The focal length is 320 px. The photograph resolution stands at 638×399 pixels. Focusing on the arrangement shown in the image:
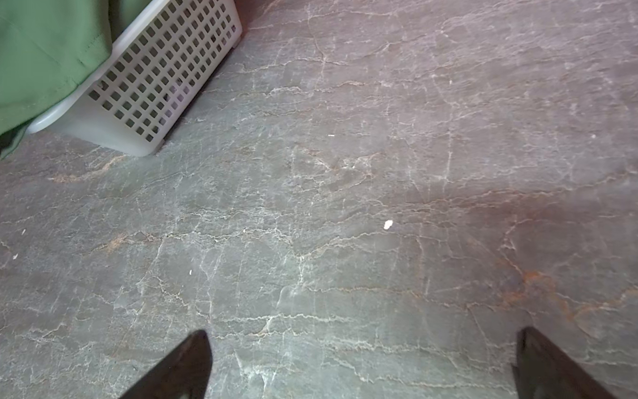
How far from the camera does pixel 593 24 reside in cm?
21.8

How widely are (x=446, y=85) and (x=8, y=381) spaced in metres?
0.446

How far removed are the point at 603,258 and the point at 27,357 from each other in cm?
45.4

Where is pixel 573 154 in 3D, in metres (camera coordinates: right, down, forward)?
(0.172, -0.028, 0.191)

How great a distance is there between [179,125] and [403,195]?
28.2 cm

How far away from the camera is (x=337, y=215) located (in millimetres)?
250

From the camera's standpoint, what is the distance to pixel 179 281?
0.948 feet

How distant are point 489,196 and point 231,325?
0.206 m

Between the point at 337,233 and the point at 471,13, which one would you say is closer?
the point at 337,233

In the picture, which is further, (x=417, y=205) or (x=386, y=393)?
(x=417, y=205)

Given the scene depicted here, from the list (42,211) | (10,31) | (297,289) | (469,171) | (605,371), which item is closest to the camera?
(605,371)

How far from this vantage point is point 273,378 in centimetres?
22.2

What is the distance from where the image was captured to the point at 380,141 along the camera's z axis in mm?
261

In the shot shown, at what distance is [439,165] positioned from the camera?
0.754 ft

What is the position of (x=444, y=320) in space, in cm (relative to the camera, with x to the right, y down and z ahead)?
(7.8, 6.8, 19.0)

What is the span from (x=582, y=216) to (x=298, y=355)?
0.198 metres

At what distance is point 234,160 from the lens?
1.062 feet

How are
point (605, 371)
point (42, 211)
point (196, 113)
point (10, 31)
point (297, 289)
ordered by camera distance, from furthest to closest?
point (42, 211) → point (196, 113) → point (10, 31) → point (297, 289) → point (605, 371)

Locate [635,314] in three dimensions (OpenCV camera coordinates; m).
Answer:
(0.166, 0.057, 0.151)

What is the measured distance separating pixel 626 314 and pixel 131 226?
395 millimetres

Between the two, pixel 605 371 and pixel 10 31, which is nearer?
pixel 605 371

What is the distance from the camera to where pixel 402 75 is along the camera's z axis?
279 millimetres

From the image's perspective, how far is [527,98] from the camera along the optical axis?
21.9 cm
